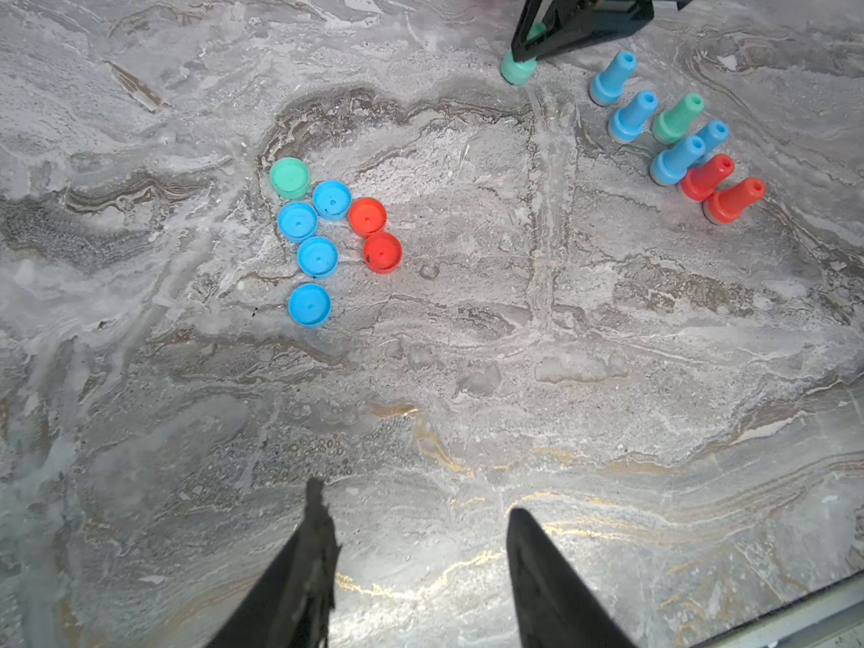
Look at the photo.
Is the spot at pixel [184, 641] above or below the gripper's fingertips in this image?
below

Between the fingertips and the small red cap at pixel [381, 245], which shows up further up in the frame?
the small red cap at pixel [381, 245]

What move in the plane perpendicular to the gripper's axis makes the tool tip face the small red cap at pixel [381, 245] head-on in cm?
left: 2.6 cm, up: 1.2 cm

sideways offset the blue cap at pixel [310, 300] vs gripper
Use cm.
left: 7.0 cm

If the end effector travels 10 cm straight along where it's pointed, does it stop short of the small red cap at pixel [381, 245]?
yes

